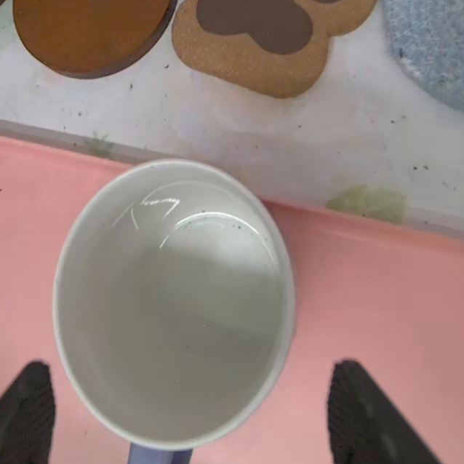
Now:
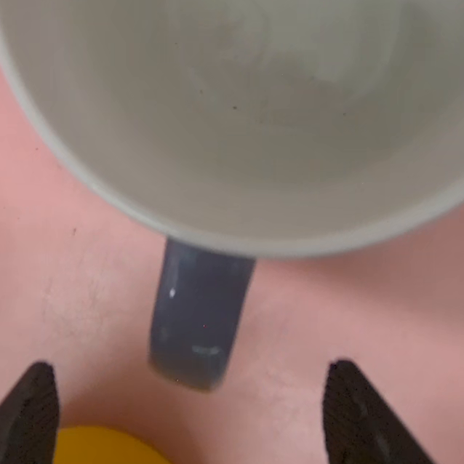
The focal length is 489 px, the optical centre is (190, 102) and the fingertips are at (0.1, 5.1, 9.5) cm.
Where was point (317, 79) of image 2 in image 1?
[234, 329]
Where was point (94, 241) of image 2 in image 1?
[99, 440]
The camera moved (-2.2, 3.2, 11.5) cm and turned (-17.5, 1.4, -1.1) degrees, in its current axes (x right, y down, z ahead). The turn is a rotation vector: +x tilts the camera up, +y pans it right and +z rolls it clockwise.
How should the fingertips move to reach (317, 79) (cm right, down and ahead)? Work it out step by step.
In image 1: (234, 329)
Lens distortion: small
With the camera's turn undone = (234, 329) rotated by (17.5, -1.4, 1.1) degrees = (216, 166)
Shift in x = 216 - 317 = -101 px
Pixels from centre = 216 - 190 = 26 px
Depth = (focal length * move right - pixels from centre * move ahead) / shift = (489 * (-2.2) - 26 * 11.5) / (-101) = (-1075.8 - 299) / (-101) = -1374.8 / (-101) = 13.6 cm
Right of the camera = (x - centre x) * depth / focal length = (317 - 190) * 13.6 / 489 = 3.5 cm
Down from the camera = (y - centre y) * depth / focal length = (79 - 102) * 13.6 / 489 = -0.6 cm
Offset = (right, down, depth) - fingertips = (3.5, -0.6, 13.6) - (0.1, 5.1, 9.5) = (3.4, -5.7, 4.1) cm
Would the fingertips close on that exact spot? no
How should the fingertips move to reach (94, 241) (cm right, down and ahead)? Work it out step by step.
In image 1: (99, 440)
Lens distortion: small, but non-square pixels can throw off triangulation
Depth by eye ~ 16.3 cm
Right of the camera ~ -3.2 cm
Down from the camera ~ 4.3 cm
Offset = (right, down, depth) - fingertips = (-3.2, 4.3, 16.3) - (0.1, 5.1, 9.5) = (-3.3, -0.8, 6.8) cm
Would the fingertips close on that exact spot? no
